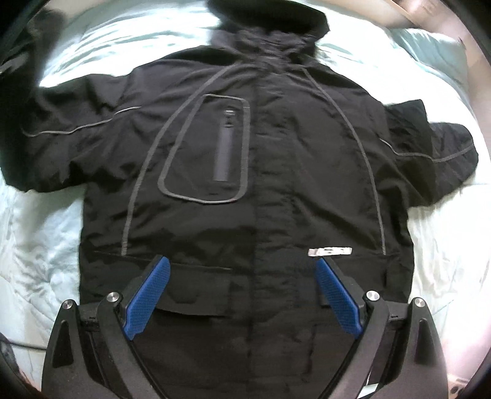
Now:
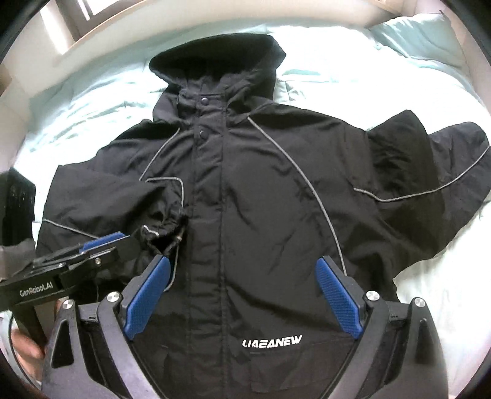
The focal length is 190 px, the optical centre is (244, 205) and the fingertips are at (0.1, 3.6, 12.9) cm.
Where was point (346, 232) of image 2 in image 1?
[376, 168]
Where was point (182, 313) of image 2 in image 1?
[252, 224]
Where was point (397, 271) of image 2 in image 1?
[409, 205]
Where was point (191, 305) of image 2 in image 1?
[260, 215]
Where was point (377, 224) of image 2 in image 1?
[396, 167]
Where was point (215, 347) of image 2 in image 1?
[284, 260]
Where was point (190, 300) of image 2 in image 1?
[259, 210]
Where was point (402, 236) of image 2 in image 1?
[411, 182]
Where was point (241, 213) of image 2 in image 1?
[301, 138]
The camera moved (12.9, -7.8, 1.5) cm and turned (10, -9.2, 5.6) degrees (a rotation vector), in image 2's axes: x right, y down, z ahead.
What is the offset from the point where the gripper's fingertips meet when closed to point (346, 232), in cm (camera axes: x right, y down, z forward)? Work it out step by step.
Match in image 1: (376, 168)
Lens distortion: too large to triangulate
Depth by eye ≈ 21.9 cm
Right of the camera ≈ 13.2 cm
Down from the camera ≈ 3.6 cm
Offset = (right, down, depth) − fingertips = (13.2, 3.6, 21.9) − (0.1, 3.6, 12.9) = (13.1, 0.0, 9.0) cm
Between the fingers? no
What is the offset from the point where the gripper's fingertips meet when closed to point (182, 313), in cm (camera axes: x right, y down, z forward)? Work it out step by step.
Match in image 1: (252, 224)
Lens distortion: too large to triangulate
Depth by eye ≈ 20.6 cm
Right of the camera ≈ -8.0 cm
Down from the camera ≈ 13.9 cm
Offset = (right, down, depth) − fingertips = (-8.0, 13.9, 20.6) − (0.1, 3.6, 12.9) = (-8.1, 10.3, 7.7) cm
Between the fingers? no
